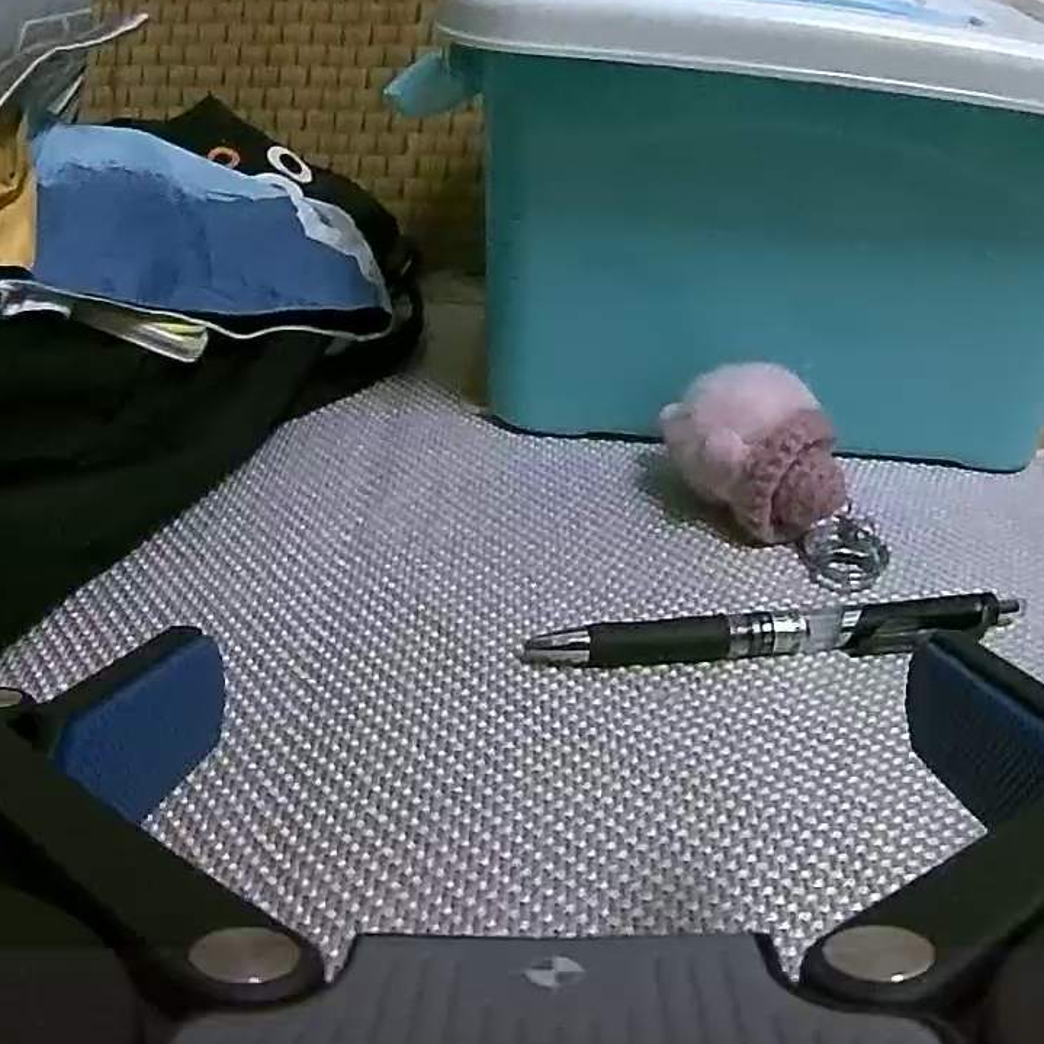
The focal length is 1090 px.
If the pink crocheted keychain were knocked straight sideways toward the closer of the photo's left and right edges, which edge would it head for, right or left?
=> right
If the camera turned away from the pink crocheted keychain by mistake, from which edge of the view would the pink crocheted keychain leave, left or right?
=> right
If this photo were rotated 90 degrees clockwise, would the teal storage box @ (781, 262) end up nearer the top or bottom?
=> bottom
If something struck the teal storage box @ (781, 262) on its right as seen in the photo, would the teal storage box @ (781, 262) move toward the middle or the edge of the frame?
=> the middle
